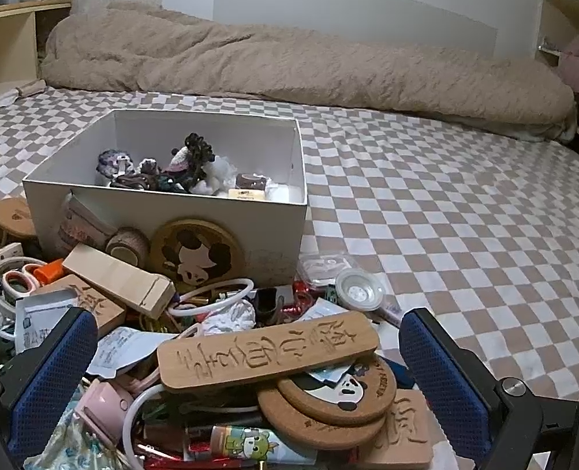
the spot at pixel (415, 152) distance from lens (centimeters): 78.3
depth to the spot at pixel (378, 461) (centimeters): 22.0
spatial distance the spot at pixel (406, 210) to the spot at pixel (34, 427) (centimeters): 57.1
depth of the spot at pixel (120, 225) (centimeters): 32.4
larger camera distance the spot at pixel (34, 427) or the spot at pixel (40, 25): spot at pixel (40, 25)
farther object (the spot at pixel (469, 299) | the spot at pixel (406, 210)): spot at pixel (406, 210)
